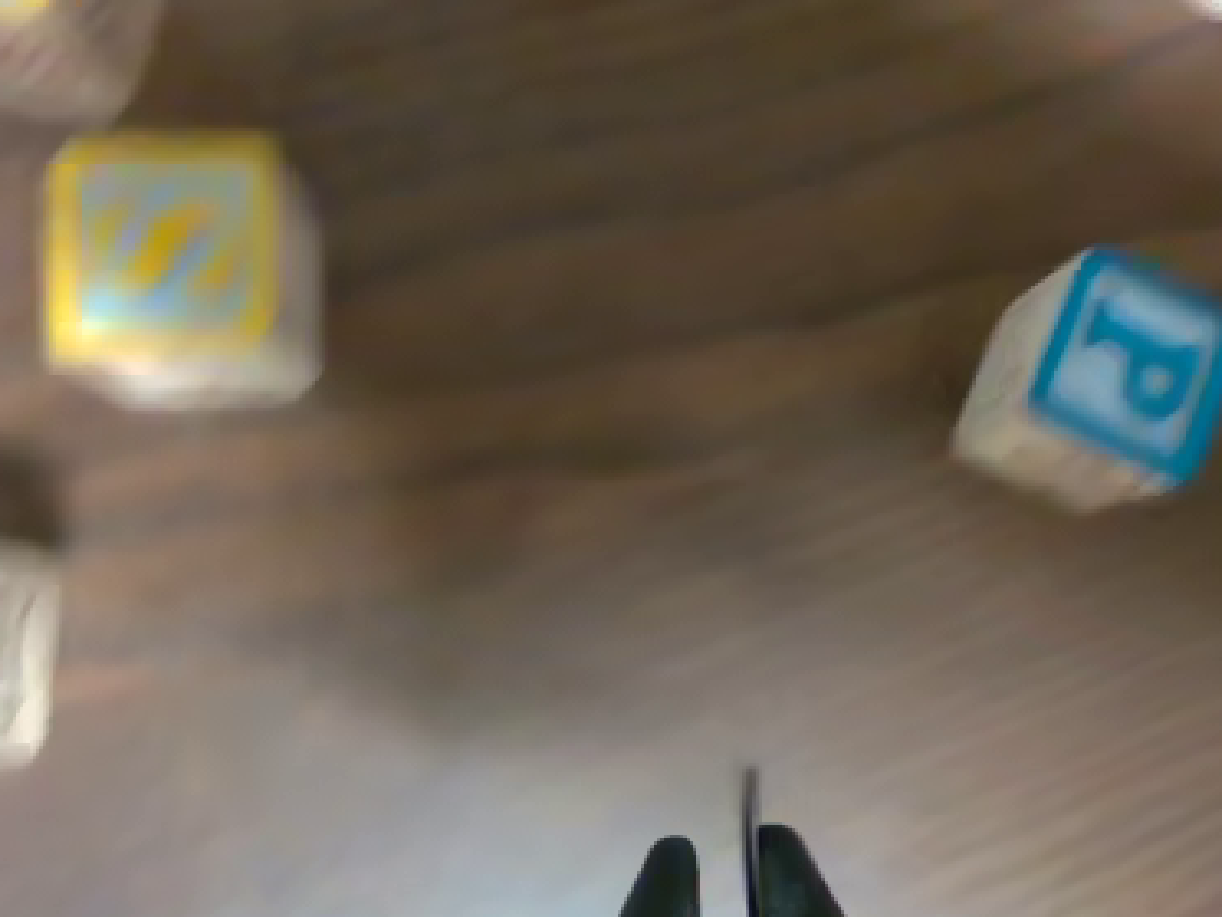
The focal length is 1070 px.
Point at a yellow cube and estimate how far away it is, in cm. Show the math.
Position in the image: (182, 231)
Edges: (44, 271), (316, 271)
Size in the image = 316 − 44 = 272 px
Real size ≈ 3.8 cm
Distance from the camera = focal length × real size ÷ size in the image = 1070 × 3.8 ÷ 272 = 14.9 cm
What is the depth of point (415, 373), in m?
0.18
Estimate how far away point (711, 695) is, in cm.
18.4
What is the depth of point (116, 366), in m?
0.16
